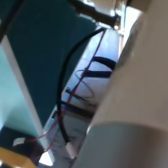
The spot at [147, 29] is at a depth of 19.1 cm.
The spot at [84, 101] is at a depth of 254.0 cm.
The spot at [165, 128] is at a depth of 15.3 cm.
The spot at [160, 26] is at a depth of 18.5 cm.
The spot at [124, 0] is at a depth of 21.8 cm.
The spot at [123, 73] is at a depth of 18.4 cm.
